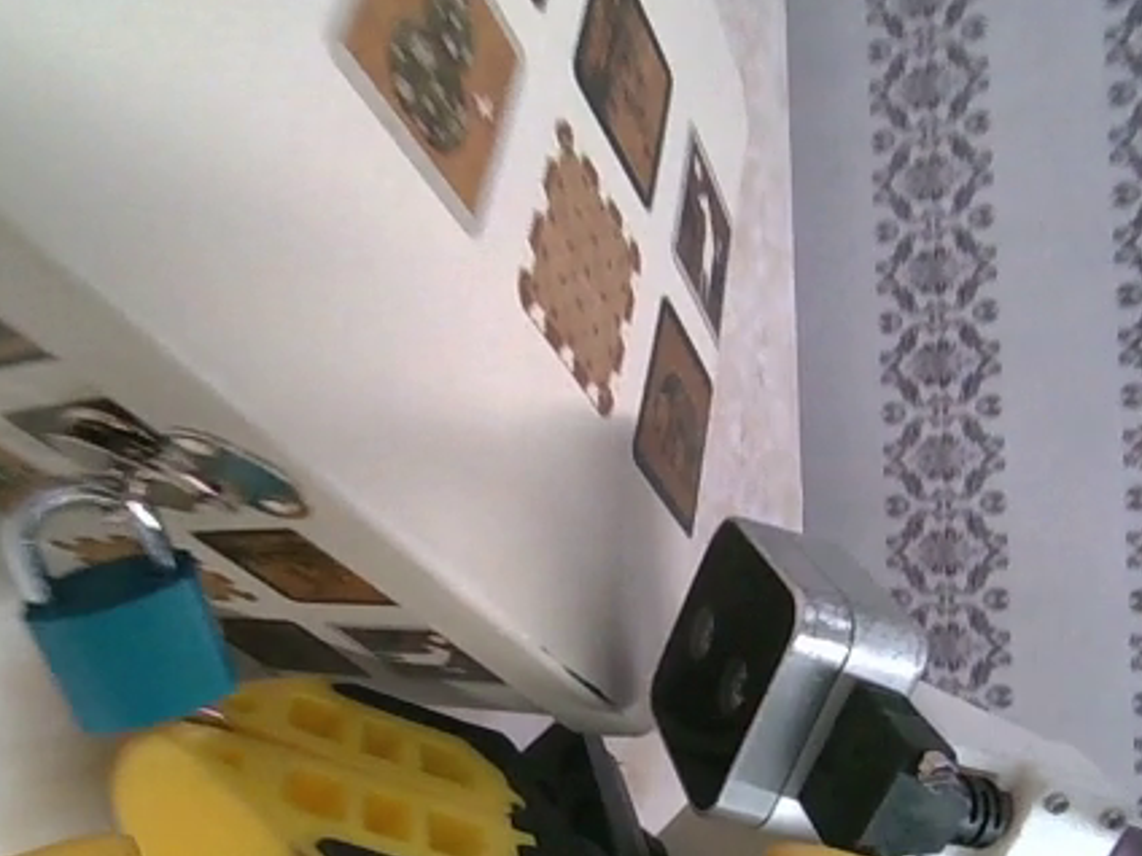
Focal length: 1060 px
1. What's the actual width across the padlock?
roughly 2.5cm
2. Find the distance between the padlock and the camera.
roughly 14.9cm
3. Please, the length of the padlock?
roughly 3.7cm
